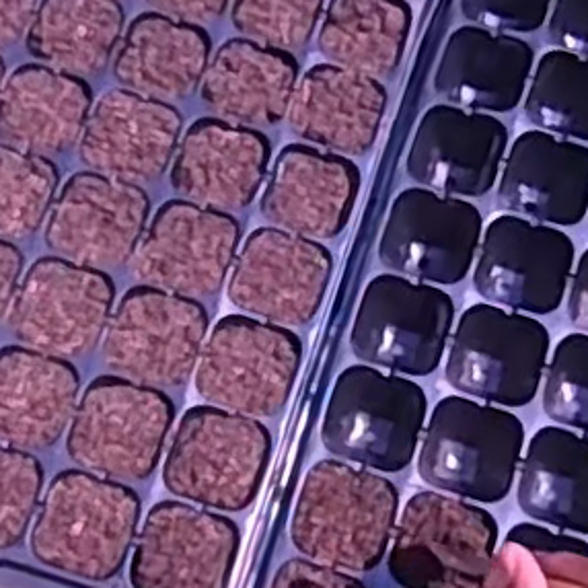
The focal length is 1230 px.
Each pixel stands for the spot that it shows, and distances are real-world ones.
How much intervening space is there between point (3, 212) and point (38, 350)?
0.082 m

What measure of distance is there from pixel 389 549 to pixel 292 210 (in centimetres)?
19.2

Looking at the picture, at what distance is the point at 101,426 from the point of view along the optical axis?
62.7 cm

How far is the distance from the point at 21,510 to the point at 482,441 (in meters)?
0.247

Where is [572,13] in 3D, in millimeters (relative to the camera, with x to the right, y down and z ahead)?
(163, -164, 722)

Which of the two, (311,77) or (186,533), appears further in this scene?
(311,77)

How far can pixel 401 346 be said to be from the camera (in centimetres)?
68.1

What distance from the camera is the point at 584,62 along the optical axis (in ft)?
2.304

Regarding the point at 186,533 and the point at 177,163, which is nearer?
the point at 186,533

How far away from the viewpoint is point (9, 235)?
0.663 metres

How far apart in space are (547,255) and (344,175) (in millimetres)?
121

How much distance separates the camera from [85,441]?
62.5 cm

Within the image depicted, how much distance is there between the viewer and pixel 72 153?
678mm

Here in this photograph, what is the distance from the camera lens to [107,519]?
613 millimetres

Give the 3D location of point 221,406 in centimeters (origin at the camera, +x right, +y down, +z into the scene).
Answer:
(-3.8, 5.8, 63.3)

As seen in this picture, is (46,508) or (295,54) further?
(295,54)

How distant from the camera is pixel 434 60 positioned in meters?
0.694

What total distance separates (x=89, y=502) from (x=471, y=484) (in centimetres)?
20.2

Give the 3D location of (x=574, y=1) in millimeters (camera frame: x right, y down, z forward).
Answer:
(164, -171, 720)

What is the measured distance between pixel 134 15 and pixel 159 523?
0.954ft

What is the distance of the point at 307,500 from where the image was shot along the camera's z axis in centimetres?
61.4
